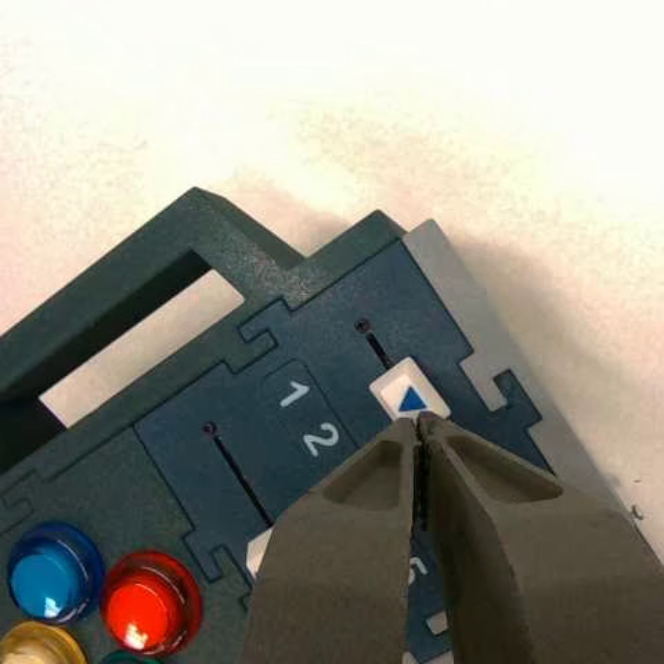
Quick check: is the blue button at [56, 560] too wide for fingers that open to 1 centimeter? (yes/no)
yes
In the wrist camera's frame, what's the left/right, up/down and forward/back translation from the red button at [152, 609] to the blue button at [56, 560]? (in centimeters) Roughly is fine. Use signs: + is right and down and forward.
-3, -1, +1
